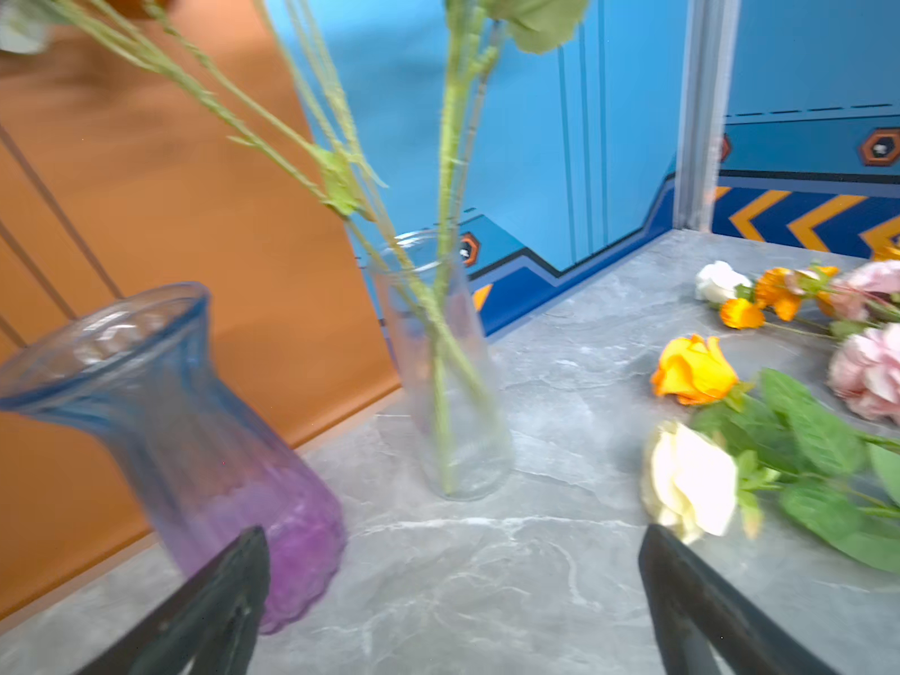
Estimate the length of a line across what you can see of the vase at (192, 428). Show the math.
Physical size ≈ 23.0 cm
Edge pixels: (70, 324), (340, 556)
Size in the image = √((340 - 70)² + (556 - 324)²) = 356 px
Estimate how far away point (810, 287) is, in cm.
36.1
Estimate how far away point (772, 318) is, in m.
0.416
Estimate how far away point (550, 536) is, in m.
0.284
